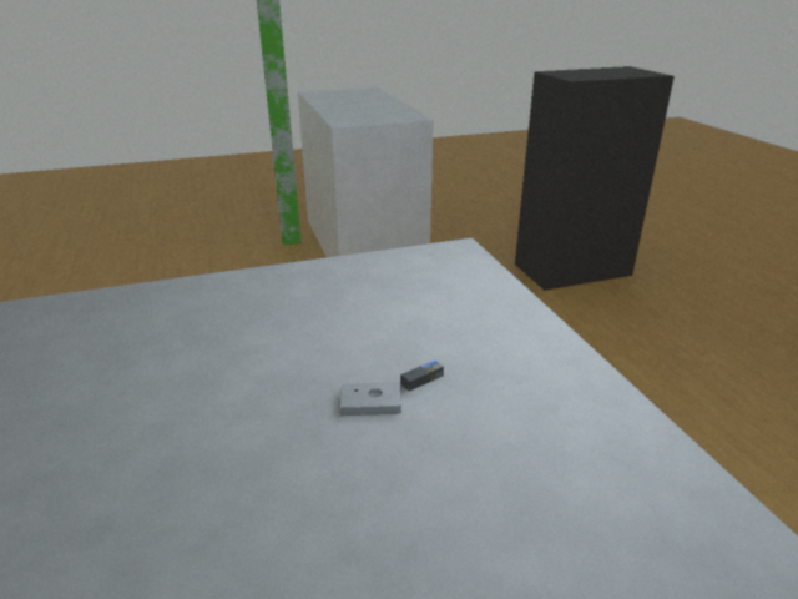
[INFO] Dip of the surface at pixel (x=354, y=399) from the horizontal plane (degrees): 1
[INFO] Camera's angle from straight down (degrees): 61
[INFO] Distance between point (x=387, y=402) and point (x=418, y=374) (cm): 6
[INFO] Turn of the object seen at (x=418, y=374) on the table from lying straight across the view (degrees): 35
